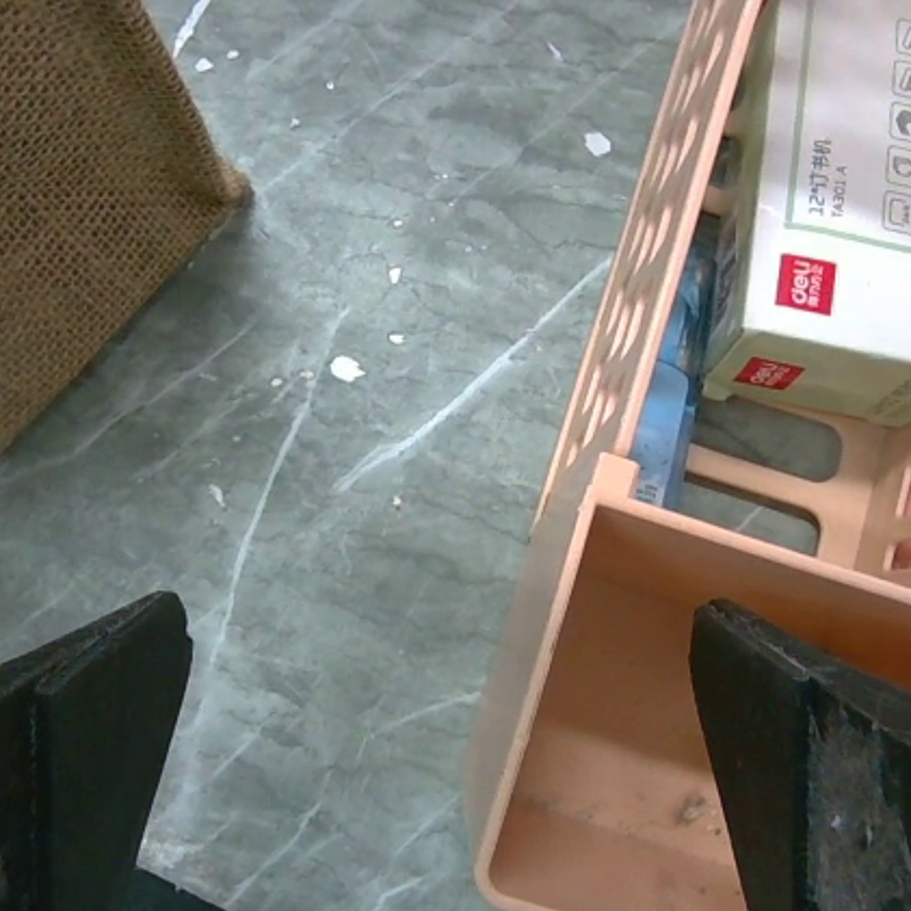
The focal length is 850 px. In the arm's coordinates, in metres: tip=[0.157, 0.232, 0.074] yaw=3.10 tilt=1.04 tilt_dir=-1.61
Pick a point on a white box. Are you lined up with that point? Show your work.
White box: pixel (855, 236)
Spot straight below the gripper: (456, 620)
Offset right in the picture: about 0.088 m
Offset up in the picture: about 0.084 m
Picture right, in the arm's axes = (cos(yaw), sin(yaw)) = (cos(3.10), sin(3.10)) = (-0.999, 0.042)
Picture up, in the arm's axes = (-sin(yaw), cos(yaw)) = (-0.042, -0.999)
Move = offset right * picture right + offset up * picture up = 0.088 * (-0.999, 0.042) + 0.084 * (-0.042, -0.999) = (-0.091, -0.080) m
New position = tip + move = (0.157, 0.232) + (-0.091, -0.080) = (0.066, 0.152) m
Length of the move = sqrt((-0.091)^2 + (-0.080)^2) = 0.121 m
Lined up (within 0.02 m)? 0.121 >= 0.02, so no
